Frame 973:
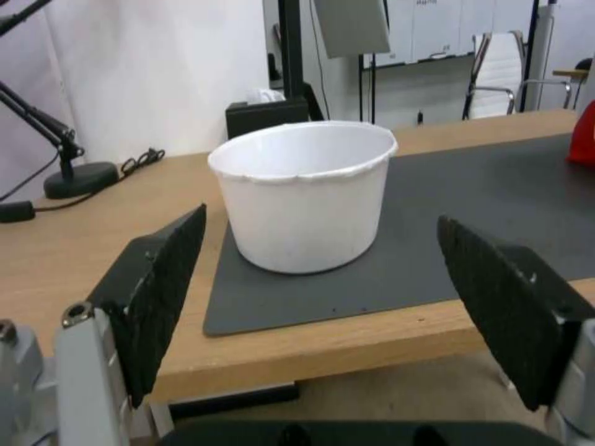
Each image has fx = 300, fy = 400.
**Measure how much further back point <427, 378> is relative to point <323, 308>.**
About 90.5 cm.

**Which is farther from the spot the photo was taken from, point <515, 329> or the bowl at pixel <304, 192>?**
The bowl at pixel <304, 192>.

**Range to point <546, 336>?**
About 7.3 cm.

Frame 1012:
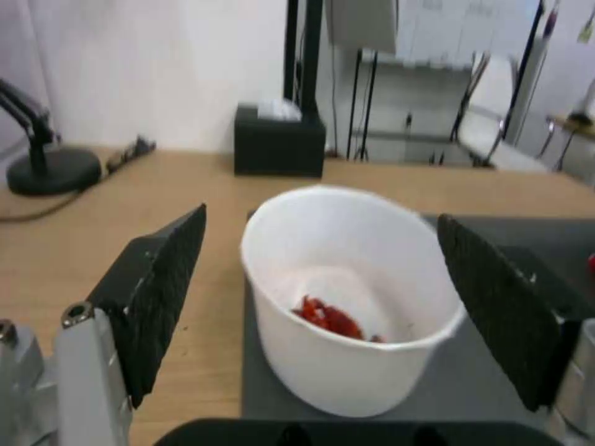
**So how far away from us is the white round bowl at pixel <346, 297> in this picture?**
About 40.0 cm.

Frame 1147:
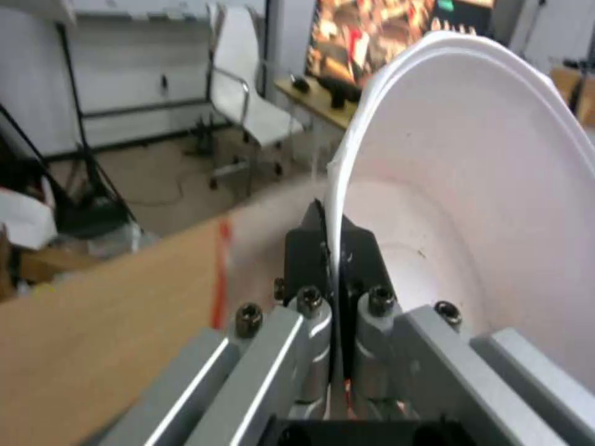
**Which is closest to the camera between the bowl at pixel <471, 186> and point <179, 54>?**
The bowl at pixel <471, 186>.

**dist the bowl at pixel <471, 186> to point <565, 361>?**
About 10.6 cm.

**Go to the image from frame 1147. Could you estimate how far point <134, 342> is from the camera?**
About 44.0 cm.

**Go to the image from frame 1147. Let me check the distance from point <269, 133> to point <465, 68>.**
About 193.1 cm.

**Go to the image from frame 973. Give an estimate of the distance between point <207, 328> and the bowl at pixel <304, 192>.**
About 13.1 cm.

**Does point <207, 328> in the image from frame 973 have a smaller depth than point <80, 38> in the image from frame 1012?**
Yes.

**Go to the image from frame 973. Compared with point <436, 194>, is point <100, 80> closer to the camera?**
No.

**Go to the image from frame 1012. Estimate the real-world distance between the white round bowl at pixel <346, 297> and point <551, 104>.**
About 368.2 cm.

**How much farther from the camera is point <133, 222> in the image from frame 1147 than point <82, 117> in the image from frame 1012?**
107.6 cm.

